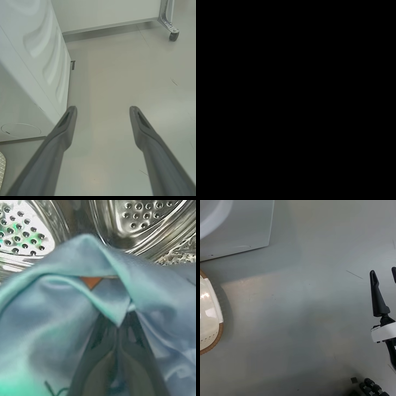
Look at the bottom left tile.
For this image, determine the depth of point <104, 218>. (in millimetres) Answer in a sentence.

The distance between the lens and point <104, 218> is 359 millimetres.

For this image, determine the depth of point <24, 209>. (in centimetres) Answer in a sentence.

The distance from the camera to point <24, 209> is 34.6 centimetres.

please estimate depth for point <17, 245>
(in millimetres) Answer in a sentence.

Point <17, 245> is at a depth of 395 millimetres.

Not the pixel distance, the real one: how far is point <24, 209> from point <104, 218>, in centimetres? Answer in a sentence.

As the crow flies, point <24, 209> to point <104, 218> is 11.3 centimetres.

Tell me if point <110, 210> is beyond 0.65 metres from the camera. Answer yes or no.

no

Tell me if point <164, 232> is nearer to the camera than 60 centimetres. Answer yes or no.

yes

